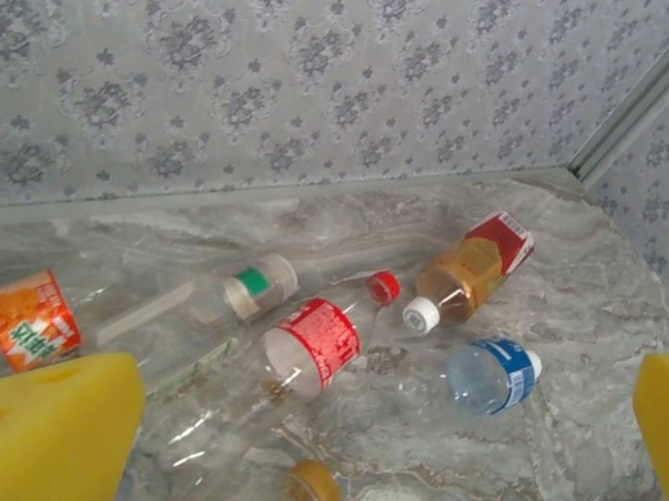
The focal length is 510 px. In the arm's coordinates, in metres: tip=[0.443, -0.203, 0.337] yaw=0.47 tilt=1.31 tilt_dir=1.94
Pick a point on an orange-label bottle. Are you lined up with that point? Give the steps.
Orange-label bottle: at (32, 320)
Where the gripper would land if it went straight down: below the image
Error right in the image ≈ -0.143 m
Error up in the image ≈ 0.138 m
Image right, in the arm's axes = (cos(yaw), sin(yaw)) = (cos(0.47), sin(0.47)) = (0.892, 0.453)
Image up, in the arm's axes = (-sin(yaw), cos(yaw)) = (-0.453, 0.892)
Move = error right × image right + error up × image up = -0.143 × (0.892, 0.453) + 0.138 × (-0.453, 0.892) = (-0.190, 0.058) m
New position = tip + move = (0.443, -0.203) + (-0.190, 0.058) = (0.253, -0.145) m
Length of the move = √((-0.190)² + 0.058²) = 0.199 m
Lined up (within 0.02 m)? 0.199 ≥ 0.02, so no
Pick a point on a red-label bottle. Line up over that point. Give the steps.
Red-label bottle: at (316, 344)
Where the gripper would land if it went straight down: below the image
Error right in the image ≈ 0.042 m
Error up in the image ≈ 0.159 m
Image right, in the arm's axes = (cos(yaw), sin(yaw)) = (cos(0.47), sin(0.47)) = (0.892, 0.453)
Image up, in the arm's axes = (-sin(yaw), cos(yaw)) = (-0.453, 0.892)
Move = error right × image right + error up × image up = 0.042 × (0.892, 0.453) + 0.159 × (-0.453, 0.892) = (-0.035, 0.161) m
New position = tip + move = (0.443, -0.203) + (-0.035, 0.161) = (0.408, -0.042) m
Length of the move = √((-0.035)² + 0.161²) = 0.165 m
Already lined up (within 0.02 m)? 0.165 ≥ 0.02, so no
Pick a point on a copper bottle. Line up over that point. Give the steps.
Copper bottle: at (471, 271)
Where the gripper would land if it went straight down: below the image
Error right in the image ≈ 0.182 m
Error up in the image ≈ 0.268 m
Image right, in the arm's axes = (cos(yaw), sin(yaw)) = (cos(0.47), sin(0.47)) = (0.892, 0.453)
Image up, in the arm's axes = (-sin(yaw), cos(yaw)) = (-0.453, 0.892)
Move = error right × image right + error up × image up = 0.182 × (0.892, 0.453) + 0.268 × (-0.453, 0.892) = (0.041, 0.322) m
New position = tip + move = (0.443, -0.203) + (0.041, 0.322) = (0.484, 0.119) m
Length of the move = √(0.041² + 0.322²) = 0.325 m
Already lined up (within 0.02 m)? 0.325 ≥ 0.02, so no
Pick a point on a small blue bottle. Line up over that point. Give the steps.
Small blue bottle: at (490, 375)
Where the gripper would land if it went straight down: below the image
Error right in the image ≈ 0.187 m
Error up in the image ≈ 0.163 m
Image right, in the arm's axes = (cos(yaw), sin(yaw)) = (cos(0.47), sin(0.47)) = (0.892, 0.453)
Image up, in the arm's axes = (-sin(yaw), cos(yaw)) = (-0.453, 0.892)
Move = error right × image right + error up × image up = 0.187 × (0.892, 0.453) + 0.163 × (-0.453, 0.892) = (0.093, 0.230) m
New position = tip + move = (0.443, -0.203) + (0.093, 0.230) = (0.536, 0.027) m
Length of the move = √(0.093² + 0.230²) = 0.248 m
Already lined up (within 0.02 m)? 0.248 ≥ 0.02, so no
